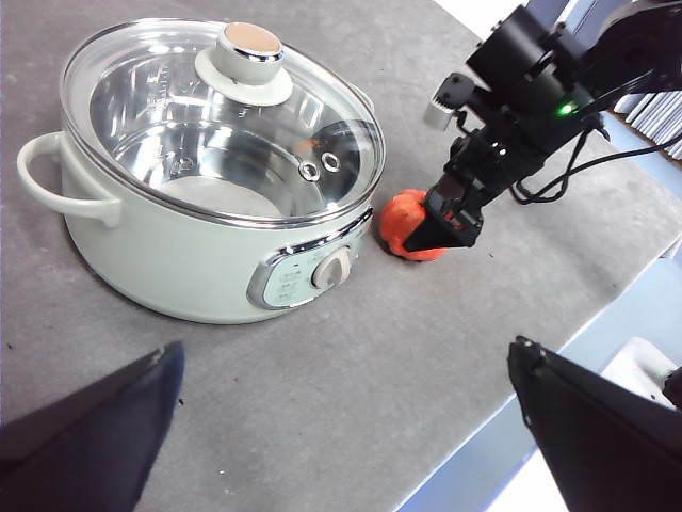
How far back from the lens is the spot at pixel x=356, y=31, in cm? 88.2 centimeters
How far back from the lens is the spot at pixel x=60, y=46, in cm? 57.1 centimeters
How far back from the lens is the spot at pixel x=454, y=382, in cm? 45.3 centimeters
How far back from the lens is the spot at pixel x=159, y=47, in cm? 40.0 centimeters
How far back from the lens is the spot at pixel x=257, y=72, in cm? 33.3 centimeters
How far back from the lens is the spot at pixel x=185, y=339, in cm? 39.2 centimeters
